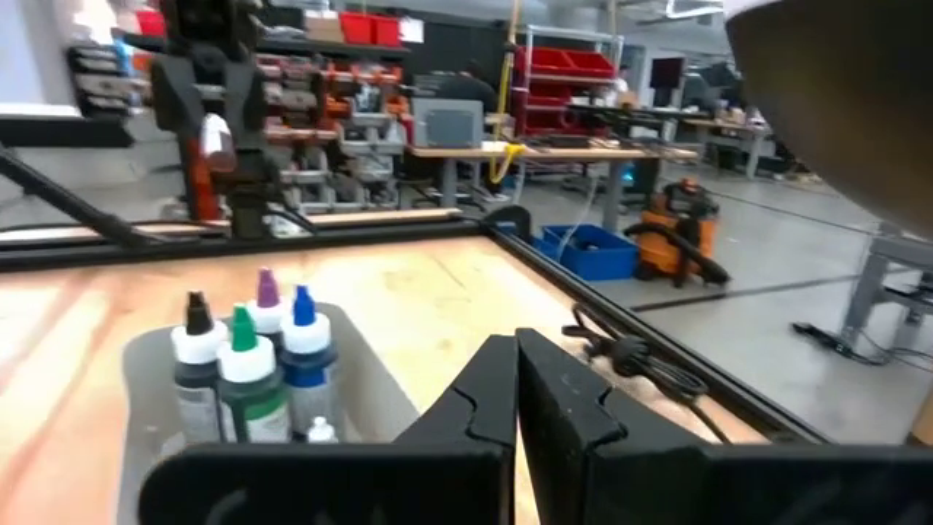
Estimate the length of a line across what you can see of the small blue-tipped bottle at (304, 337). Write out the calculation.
Real span ≈ 8.1 cm
Endpoints: (296, 289), (318, 416)
Apparent span = sqrt((318 - 296)^2 + (416 - 289)^2) = 129 px
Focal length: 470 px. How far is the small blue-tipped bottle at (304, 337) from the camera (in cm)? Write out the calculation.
Distance from the camera = focal length * real span / apparent span = 470 * 8.1 / 129 = 29.5 cm
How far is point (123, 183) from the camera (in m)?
2.980
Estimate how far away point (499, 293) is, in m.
0.579
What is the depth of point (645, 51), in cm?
496.3
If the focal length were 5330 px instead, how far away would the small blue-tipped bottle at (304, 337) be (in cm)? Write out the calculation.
Distance from the camera = focal length * real span / apparent span = 5330 * 8.1 / 129 = 334.7 cm
